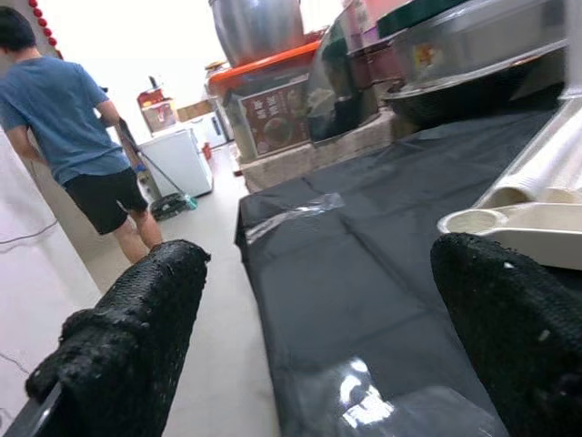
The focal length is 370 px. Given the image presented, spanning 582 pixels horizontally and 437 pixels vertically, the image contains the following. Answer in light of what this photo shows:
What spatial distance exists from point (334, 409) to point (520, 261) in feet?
0.725

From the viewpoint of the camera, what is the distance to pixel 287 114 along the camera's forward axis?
1.145 m

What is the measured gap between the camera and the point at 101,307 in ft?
0.212

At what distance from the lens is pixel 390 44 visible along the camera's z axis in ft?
3.362

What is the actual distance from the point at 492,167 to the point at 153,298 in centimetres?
57.6

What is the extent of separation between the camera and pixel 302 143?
117.8 centimetres

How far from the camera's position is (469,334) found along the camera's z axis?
3.34 inches

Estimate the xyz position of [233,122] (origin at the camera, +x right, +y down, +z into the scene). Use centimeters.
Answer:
(-19.3, -30.4, 116.1)

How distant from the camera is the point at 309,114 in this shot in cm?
113.5

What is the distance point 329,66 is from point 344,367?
3.355 feet

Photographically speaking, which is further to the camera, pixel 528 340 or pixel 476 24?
pixel 476 24

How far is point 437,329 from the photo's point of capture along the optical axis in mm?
294

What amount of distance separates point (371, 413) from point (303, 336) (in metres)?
0.103

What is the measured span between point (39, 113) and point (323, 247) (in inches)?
60.48

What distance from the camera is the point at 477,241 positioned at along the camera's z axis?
8.6cm

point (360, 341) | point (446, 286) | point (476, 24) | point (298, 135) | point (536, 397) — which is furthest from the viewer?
point (298, 135)

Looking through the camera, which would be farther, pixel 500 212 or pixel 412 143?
pixel 412 143

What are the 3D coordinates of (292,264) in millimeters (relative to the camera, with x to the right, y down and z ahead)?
(-4, 55, 466)

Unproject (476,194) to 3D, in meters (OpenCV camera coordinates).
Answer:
(0.235, -0.033, 0.480)

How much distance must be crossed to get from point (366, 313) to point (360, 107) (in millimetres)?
988

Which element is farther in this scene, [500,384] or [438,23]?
[438,23]

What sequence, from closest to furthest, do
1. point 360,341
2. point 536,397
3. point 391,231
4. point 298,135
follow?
point 536,397, point 360,341, point 391,231, point 298,135

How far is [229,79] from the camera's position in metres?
1.103
